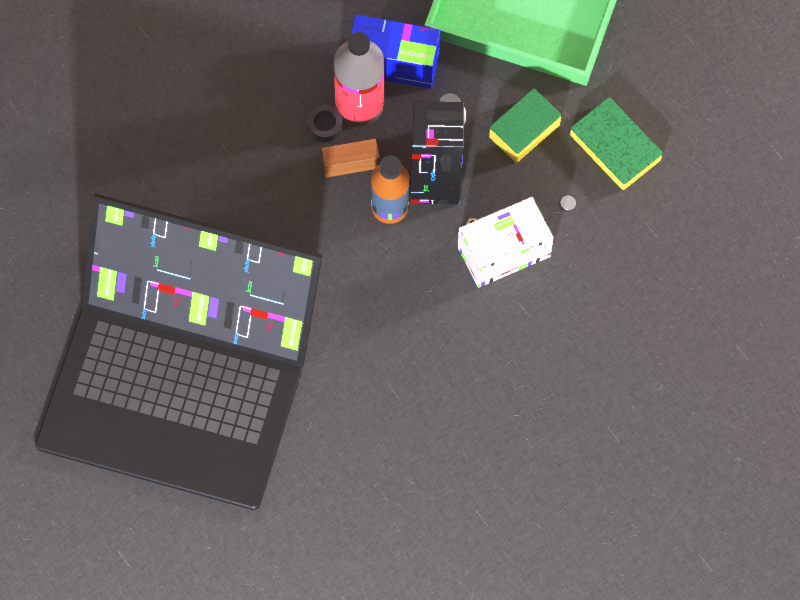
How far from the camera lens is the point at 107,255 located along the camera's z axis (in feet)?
13.168

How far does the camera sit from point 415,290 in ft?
13.474

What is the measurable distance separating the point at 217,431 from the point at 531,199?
1.770 ft

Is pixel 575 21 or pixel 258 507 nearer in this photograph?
pixel 258 507

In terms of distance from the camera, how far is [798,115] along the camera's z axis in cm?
420.6

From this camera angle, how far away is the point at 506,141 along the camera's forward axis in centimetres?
414.8

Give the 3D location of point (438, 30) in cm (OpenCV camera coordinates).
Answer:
(5.4, -38.1, 416.4)

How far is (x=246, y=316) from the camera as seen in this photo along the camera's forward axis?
4021mm

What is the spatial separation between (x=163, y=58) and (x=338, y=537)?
75.8 centimetres

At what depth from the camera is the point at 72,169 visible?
4.167m

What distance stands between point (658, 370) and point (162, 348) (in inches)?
27.00

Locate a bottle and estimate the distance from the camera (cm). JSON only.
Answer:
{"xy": [390, 190], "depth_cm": 404.0}

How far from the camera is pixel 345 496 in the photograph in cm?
400.1

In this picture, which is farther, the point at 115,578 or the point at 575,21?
the point at 575,21

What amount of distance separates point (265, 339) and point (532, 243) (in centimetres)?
39.0

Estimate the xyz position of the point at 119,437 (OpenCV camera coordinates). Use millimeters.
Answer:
(-383, 188, 4015)

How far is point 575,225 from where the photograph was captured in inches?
163.12
